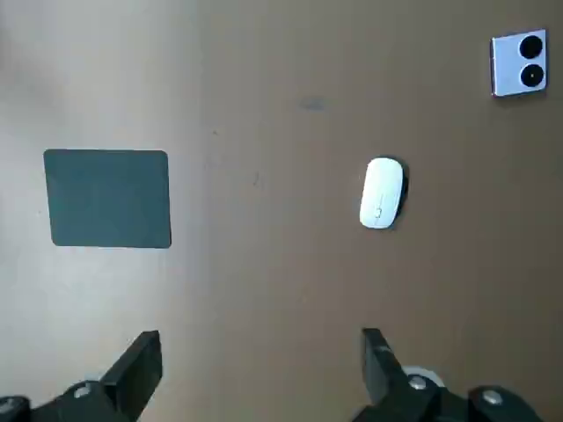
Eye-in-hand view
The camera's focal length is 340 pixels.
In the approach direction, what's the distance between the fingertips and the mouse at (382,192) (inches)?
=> Around 15.0 in forward.
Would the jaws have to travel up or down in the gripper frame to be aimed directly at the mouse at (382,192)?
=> You'd move up.
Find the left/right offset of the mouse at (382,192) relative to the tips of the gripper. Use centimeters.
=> Probably 16.1 cm right.
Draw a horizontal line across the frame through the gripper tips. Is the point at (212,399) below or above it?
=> The point at (212,399) appears below the gripper tips in the frame.
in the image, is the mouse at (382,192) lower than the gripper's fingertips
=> No.
